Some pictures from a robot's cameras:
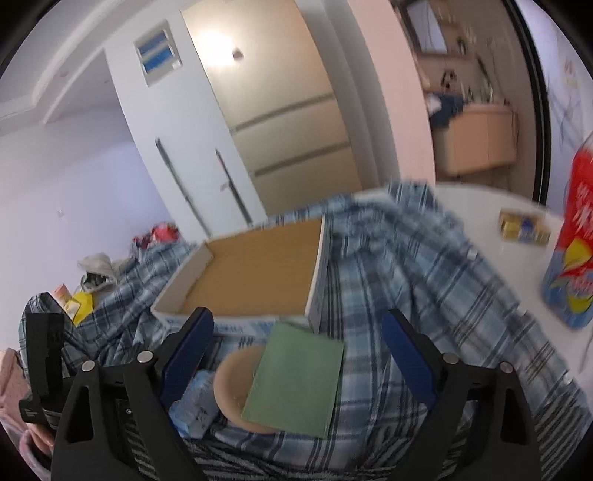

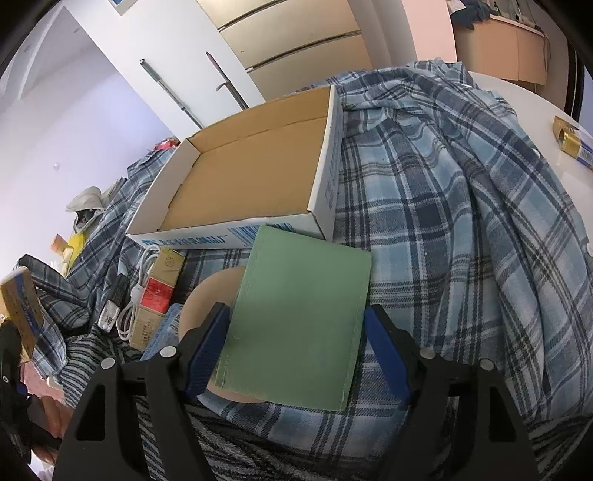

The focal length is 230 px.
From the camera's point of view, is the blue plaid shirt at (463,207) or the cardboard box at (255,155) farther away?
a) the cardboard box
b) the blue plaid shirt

a

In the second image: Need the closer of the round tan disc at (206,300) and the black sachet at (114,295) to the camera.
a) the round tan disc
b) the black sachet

a

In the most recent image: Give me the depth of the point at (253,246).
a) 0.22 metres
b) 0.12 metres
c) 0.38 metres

b

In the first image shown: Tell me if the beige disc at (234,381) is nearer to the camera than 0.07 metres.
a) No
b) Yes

a

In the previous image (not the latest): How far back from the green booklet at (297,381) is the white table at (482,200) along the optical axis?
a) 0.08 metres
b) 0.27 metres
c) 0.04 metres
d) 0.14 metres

d

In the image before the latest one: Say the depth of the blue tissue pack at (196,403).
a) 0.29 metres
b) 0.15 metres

b

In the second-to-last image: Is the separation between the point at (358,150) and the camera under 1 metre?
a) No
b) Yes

a

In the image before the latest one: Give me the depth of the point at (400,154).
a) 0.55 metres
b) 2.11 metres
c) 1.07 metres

c

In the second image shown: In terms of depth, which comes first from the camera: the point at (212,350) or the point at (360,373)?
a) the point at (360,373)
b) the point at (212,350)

b

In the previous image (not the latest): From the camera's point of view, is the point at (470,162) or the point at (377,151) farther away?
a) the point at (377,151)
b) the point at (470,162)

a

